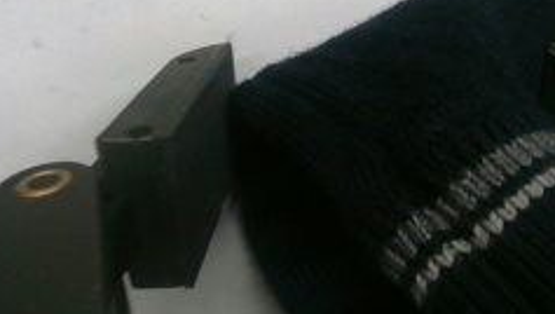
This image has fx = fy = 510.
### Along the viewing direction, how far away is the spot at pixel (148, 230)? Measure in cm. Reply in plain English.
8.4 centimetres.

### Need the farther of the spot at pixel (94, 78) and the spot at pixel (153, 244) from the camera. Reply in plain English.
My answer is the spot at pixel (94, 78).

### Give me the depth of the spot at pixel (326, 5). Measure in cm. Reply in plain English.
It's about 13.4 centimetres away.

### i need the depth for the spot at pixel (80, 15)
Measure in cm. Reply in plain English.
It's 13.3 centimetres away.

### Let me check the distance from the spot at pixel (104, 45) to the spot at pixel (148, 230). Measure in cm. Reply in plain English.
Best guess: 6.5 centimetres.

### distance the spot at pixel (153, 244) and the spot at pixel (43, 85)
Measure in cm. Reply in plain English.
roughly 6.4 centimetres

